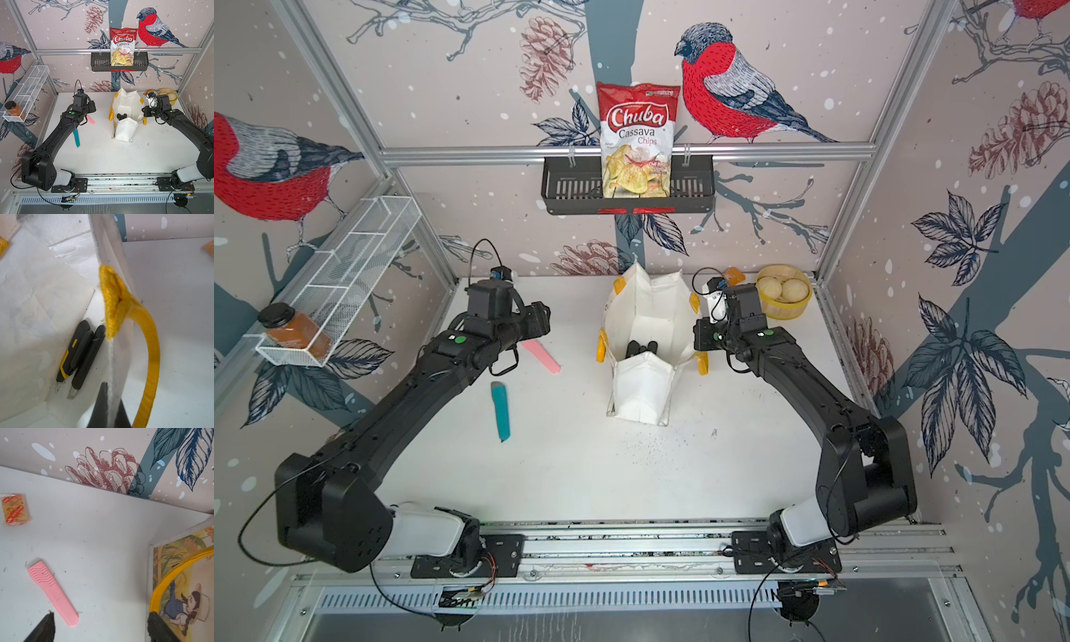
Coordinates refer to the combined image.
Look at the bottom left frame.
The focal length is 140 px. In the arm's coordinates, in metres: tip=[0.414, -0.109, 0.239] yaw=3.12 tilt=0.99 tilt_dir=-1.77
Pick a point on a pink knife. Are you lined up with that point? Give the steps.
Pink knife: pixel (53, 593)
Spot straight below the gripper: (70, 620)
Error right in the image ≈ -0.038 m
Error up in the image ≈ 0.045 m
Image right, in the arm's axes = (cos(yaw), sin(yaw)) = (cos(3.12), sin(3.12)) = (-1.000, 0.022)
Image up, in the arm's axes = (-sin(yaw), cos(yaw)) = (-0.022, -1.000)
Move = error right × image right + error up × image up = -0.038 × (-1.000, 0.022) + 0.045 × (-0.022, -1.000) = (0.037, -0.046) m
Target = tip + move = (0.414, -0.109) + (0.037, -0.046) = (0.451, -0.155) m
Distance to move = √(0.037² + (-0.046)²) = 0.059 m
Lined up (within 0.02 m)? 0.059 ≥ 0.02, so no
